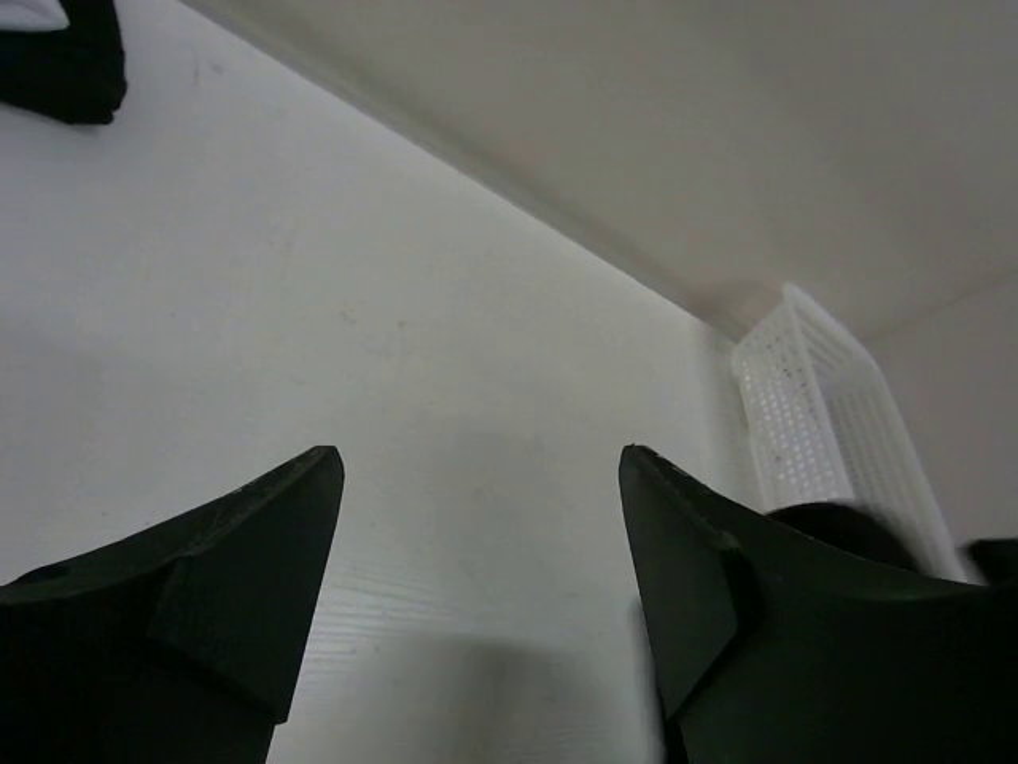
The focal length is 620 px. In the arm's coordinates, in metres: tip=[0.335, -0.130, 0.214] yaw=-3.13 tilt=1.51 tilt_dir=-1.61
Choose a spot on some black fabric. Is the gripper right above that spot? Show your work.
Black fabric: pixel (61, 75)
Where the gripper would land: (199, 626)
Gap right in the picture ≈ -0.148 m
Gap up in the picture ≈ 0.247 m
Picture right, in the arm's axes = (cos(yaw), sin(yaw)) = (cos(-3.13), sin(-3.13)) = (-1.000, -0.012)
Picture up, in the arm's axes = (-sin(yaw), cos(yaw)) = (0.012, -1.000)
Move = gap right × picture right + gap up × picture up = -0.148 × (-1.000, -0.012) + 0.247 × (0.012, -1.000) = (0.151, -0.245) m
Target = tip + move = (0.335, -0.130) + (0.151, -0.245) = (0.486, -0.375) m
Length of the move = √(0.151² + (-0.245)²) = 0.288 m
Lined up (within 0.02 m)? 0.288 ≥ 0.02, so no
